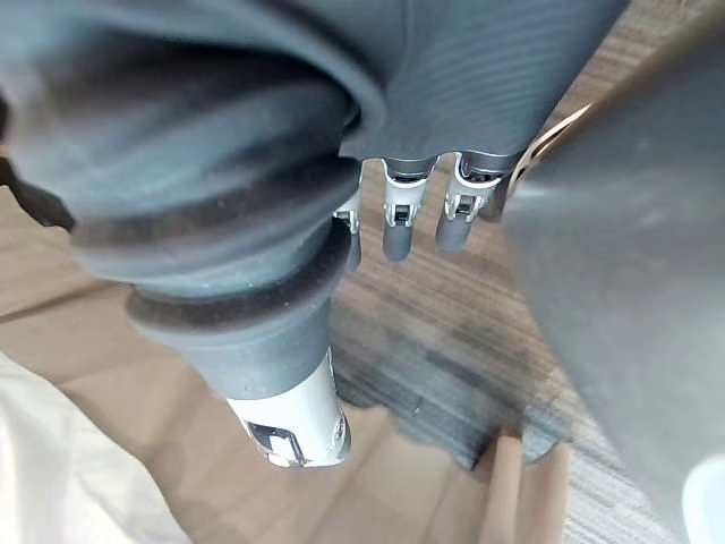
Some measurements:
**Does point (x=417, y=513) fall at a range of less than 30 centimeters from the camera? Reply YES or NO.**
NO.

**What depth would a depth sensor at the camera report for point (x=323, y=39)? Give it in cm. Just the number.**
4.2

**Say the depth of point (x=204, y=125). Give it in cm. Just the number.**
4.0

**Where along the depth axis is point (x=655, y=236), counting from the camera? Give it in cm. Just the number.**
6.5

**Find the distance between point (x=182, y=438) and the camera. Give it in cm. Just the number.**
43.5

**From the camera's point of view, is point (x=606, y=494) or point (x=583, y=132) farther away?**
point (x=606, y=494)

